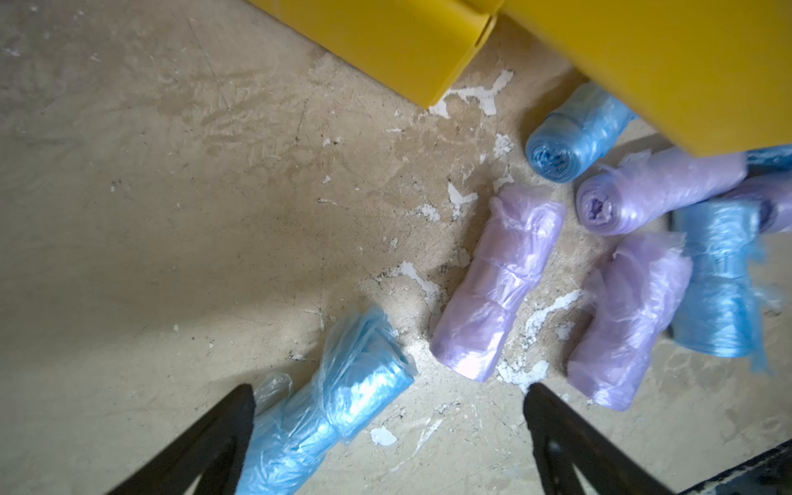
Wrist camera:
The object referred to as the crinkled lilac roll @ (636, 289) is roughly 10 centimetres long.
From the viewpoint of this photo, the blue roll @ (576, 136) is 15 centimetres away.
